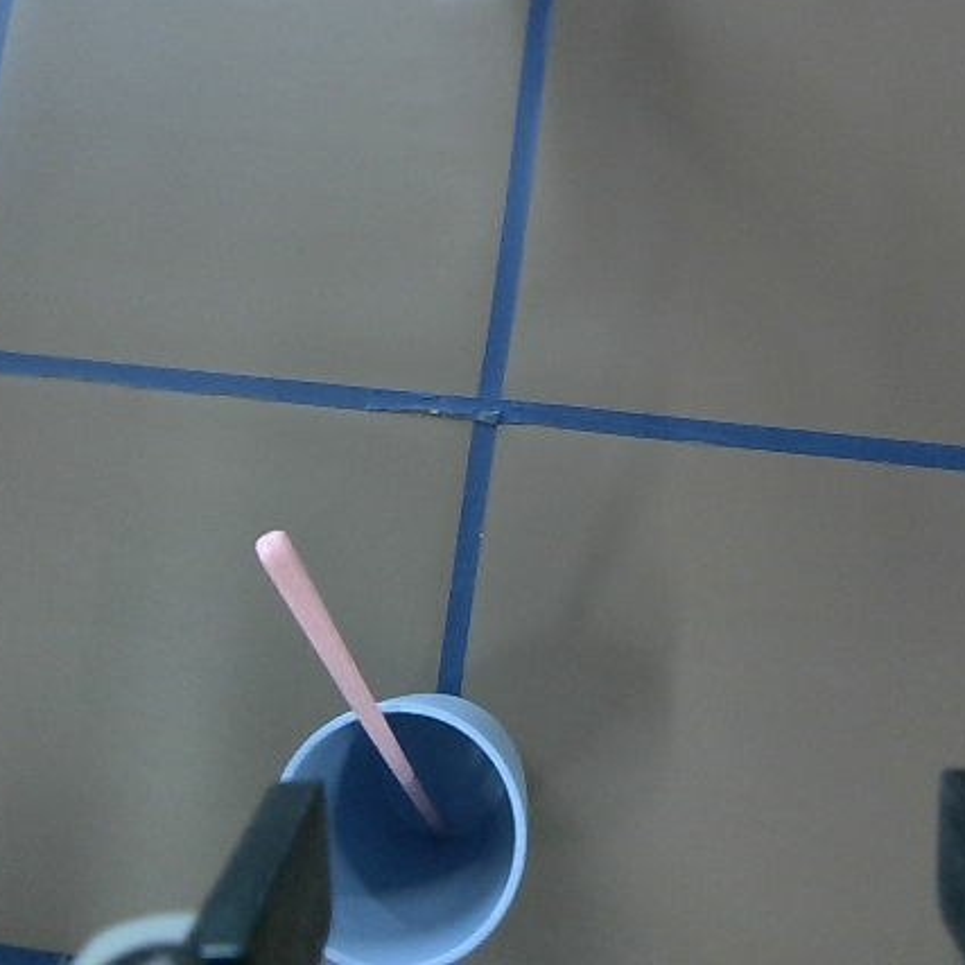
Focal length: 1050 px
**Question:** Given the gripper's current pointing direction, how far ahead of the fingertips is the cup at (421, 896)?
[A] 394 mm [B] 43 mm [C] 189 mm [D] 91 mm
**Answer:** C

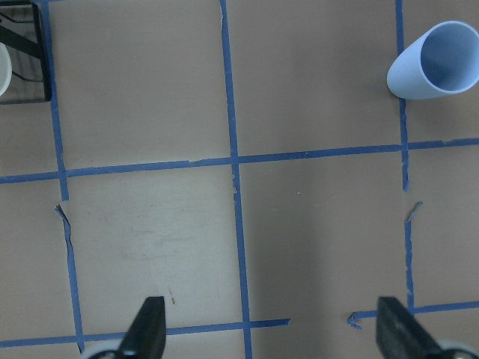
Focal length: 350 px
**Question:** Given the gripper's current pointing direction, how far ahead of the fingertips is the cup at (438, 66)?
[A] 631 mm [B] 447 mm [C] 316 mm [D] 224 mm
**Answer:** C

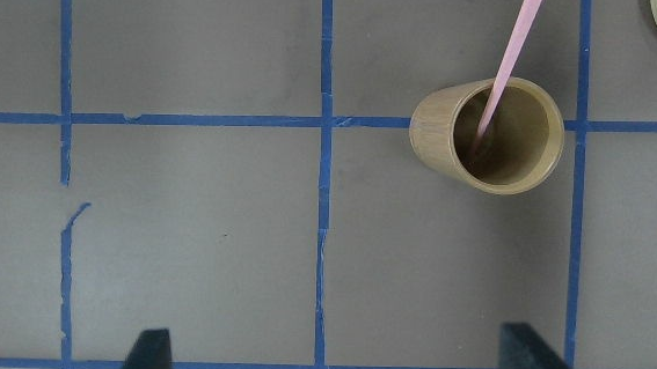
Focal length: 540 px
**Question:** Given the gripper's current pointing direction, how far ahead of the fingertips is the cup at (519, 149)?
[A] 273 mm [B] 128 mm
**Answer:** A

